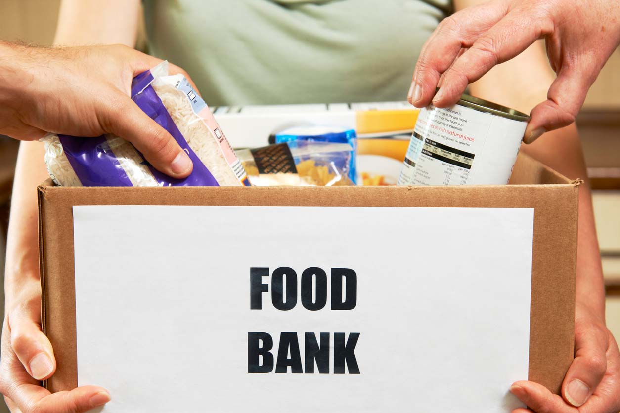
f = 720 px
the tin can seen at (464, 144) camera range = 698 mm
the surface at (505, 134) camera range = 690 mm
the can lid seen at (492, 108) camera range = 691 mm
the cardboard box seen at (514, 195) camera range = 647 mm
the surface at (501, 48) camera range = 716 mm
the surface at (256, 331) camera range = 662 mm
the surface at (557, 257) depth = 654 mm
